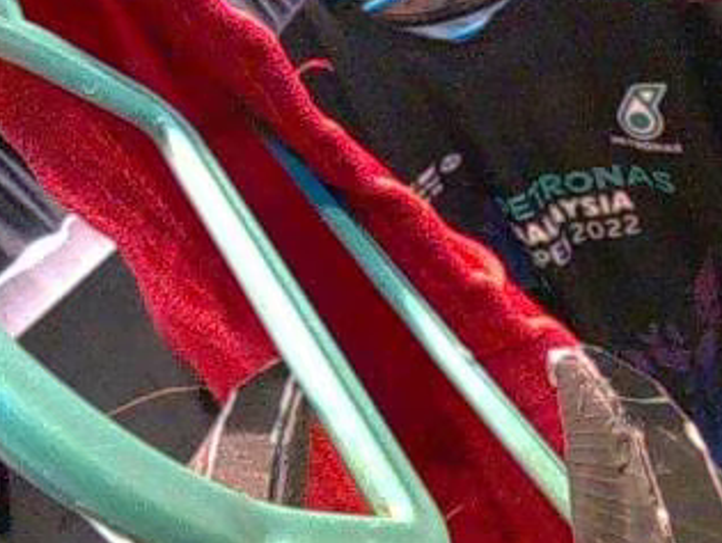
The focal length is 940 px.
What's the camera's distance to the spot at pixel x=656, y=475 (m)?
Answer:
0.082
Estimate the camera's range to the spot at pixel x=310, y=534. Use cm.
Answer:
7.8
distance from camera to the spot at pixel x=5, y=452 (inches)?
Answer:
2.5
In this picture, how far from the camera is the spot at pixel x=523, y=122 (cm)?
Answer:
61.8
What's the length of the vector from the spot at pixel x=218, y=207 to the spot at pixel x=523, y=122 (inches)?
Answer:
20.0
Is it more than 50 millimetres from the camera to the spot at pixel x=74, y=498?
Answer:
yes
